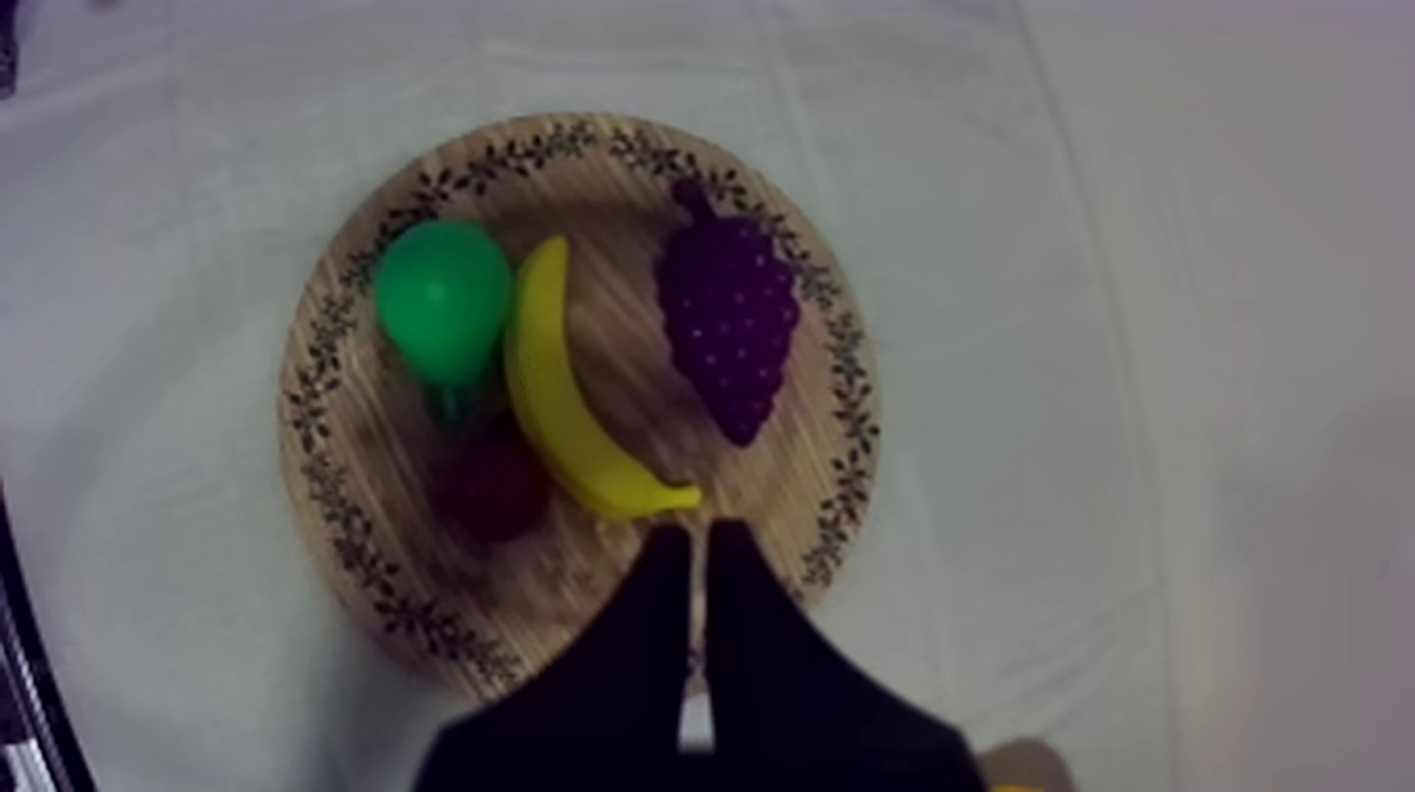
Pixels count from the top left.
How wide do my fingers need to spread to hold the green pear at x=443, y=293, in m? The green pear at x=443, y=293 has a width of 0.061 metres.
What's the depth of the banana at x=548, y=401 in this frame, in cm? Along the camera's viewing axis, the banana at x=548, y=401 is 36.3 centimetres out.
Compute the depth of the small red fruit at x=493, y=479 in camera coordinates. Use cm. In camera coordinates, the small red fruit at x=493, y=479 has a depth of 34.6 centimetres.
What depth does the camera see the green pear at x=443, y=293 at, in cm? From the viewpoint of this photo, the green pear at x=443, y=293 is 32.9 centimetres away.
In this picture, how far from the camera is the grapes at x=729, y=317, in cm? The grapes at x=729, y=317 is at a depth of 37.8 centimetres.
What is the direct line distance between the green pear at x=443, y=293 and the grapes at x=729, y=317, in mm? The green pear at x=443, y=293 and the grapes at x=729, y=317 sit about 130 millimetres from each other.
